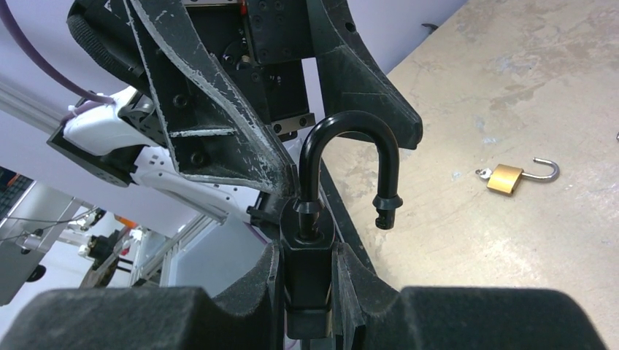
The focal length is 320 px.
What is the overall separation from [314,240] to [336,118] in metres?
0.048

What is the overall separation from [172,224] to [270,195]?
761mm

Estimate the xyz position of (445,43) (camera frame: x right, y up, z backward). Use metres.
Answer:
(0.264, 0.275, -0.637)

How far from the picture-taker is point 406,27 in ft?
2.299

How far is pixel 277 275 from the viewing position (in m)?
0.090

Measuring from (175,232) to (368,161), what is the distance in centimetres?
84.3

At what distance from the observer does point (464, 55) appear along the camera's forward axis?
0.583 m

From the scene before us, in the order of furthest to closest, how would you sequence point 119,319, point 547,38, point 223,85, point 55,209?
point 55,209
point 547,38
point 223,85
point 119,319

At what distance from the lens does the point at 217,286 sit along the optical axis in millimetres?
738

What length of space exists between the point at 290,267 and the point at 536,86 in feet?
1.682

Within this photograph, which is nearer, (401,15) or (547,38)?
(547,38)

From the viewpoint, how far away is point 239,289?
0.265 feet

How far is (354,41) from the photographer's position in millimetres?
173

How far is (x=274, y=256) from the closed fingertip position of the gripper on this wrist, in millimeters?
42

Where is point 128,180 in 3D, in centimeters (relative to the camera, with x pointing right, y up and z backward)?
(-28.7, -0.2, -48.3)

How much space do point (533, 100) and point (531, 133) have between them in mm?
57

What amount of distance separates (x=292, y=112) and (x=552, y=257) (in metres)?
0.329

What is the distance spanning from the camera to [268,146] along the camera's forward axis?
0.120 m

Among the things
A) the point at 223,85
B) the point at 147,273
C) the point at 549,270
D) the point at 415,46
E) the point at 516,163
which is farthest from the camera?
the point at 147,273

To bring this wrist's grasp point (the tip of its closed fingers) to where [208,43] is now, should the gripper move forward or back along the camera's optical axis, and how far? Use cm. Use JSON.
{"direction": "forward", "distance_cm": 2.7}

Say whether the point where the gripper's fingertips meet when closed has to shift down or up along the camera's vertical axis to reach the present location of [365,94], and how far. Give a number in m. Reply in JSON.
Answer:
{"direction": "up", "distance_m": 0.071}

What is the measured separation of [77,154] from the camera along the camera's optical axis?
42.7 cm

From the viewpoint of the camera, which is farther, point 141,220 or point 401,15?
point 141,220

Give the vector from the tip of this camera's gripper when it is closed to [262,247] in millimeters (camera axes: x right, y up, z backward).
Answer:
(-114, -124, -547)

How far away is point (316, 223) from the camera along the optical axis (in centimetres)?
12.9

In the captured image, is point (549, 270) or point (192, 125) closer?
point (192, 125)

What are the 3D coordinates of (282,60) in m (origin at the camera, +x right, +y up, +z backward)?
(-0.019, 0.071, -0.189)
